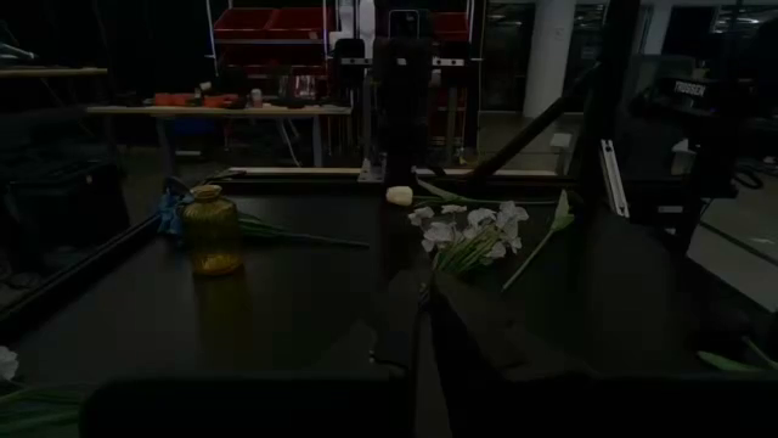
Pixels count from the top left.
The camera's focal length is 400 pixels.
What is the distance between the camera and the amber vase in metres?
0.442

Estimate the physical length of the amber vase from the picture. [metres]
0.104

